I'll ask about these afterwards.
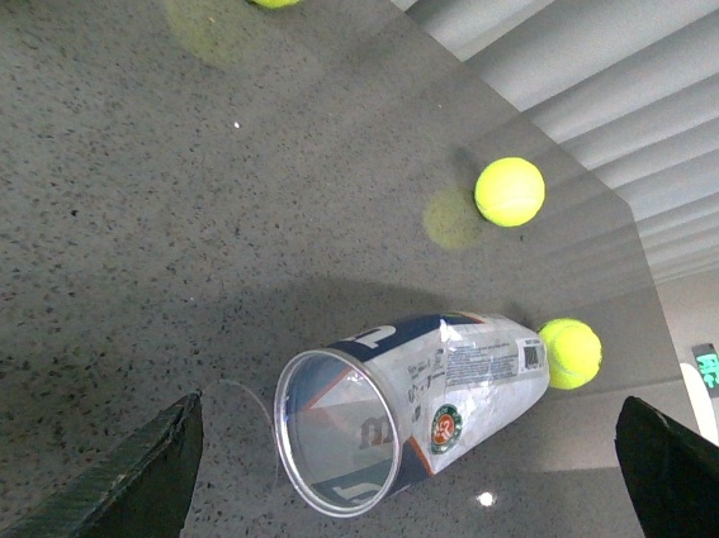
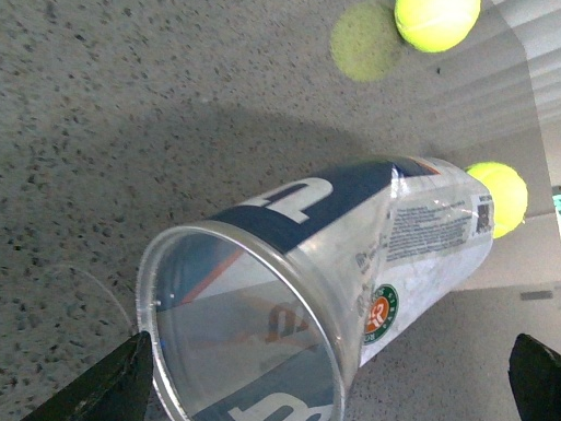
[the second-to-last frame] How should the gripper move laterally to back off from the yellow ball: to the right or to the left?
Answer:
left
